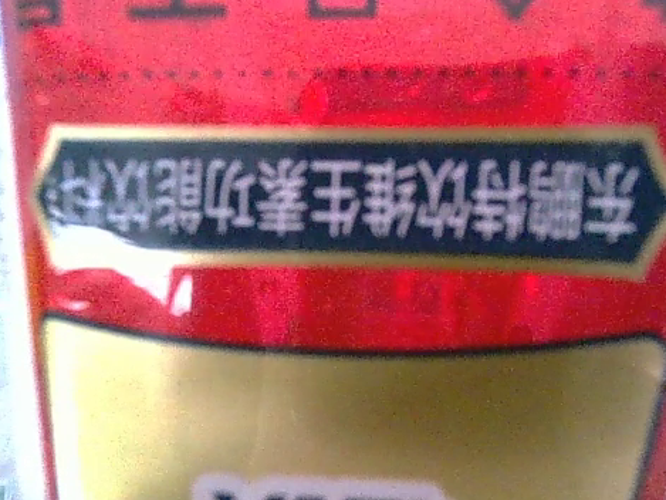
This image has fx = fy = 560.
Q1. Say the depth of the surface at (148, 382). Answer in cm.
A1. 5.7 cm

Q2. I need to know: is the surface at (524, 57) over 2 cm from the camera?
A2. yes

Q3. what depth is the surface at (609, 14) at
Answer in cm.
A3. 5.3 cm

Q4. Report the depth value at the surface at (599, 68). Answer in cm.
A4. 5.3 cm

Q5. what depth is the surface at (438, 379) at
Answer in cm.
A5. 5.4 cm

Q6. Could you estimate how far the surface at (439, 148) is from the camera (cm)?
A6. 5.4 cm

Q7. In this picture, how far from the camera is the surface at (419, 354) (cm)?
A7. 5.4 cm

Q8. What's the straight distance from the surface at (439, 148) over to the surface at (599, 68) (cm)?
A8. 1.7 cm

